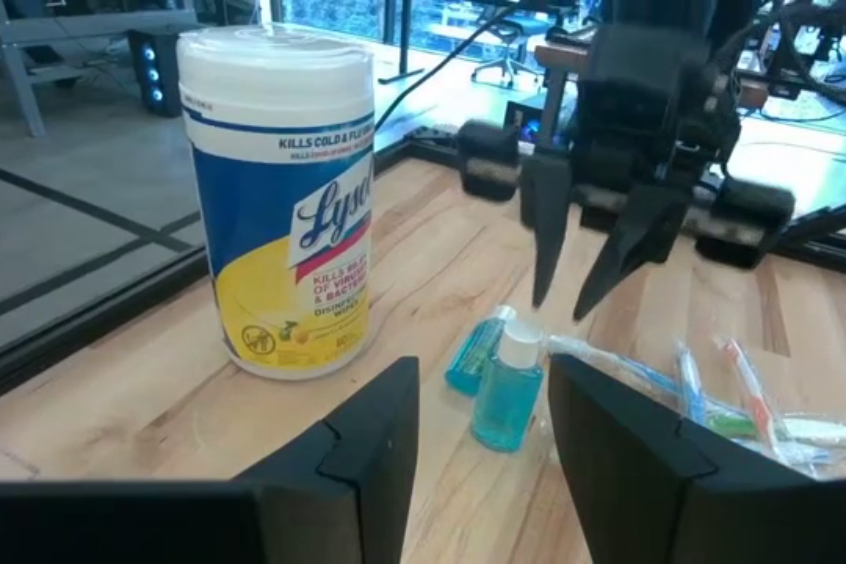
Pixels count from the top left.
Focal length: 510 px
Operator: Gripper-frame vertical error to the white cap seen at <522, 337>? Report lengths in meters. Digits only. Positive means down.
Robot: 0.068
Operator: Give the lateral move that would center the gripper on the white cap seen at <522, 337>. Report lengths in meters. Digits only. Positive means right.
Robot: 0.033
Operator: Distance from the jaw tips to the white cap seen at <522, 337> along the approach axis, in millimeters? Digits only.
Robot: 161
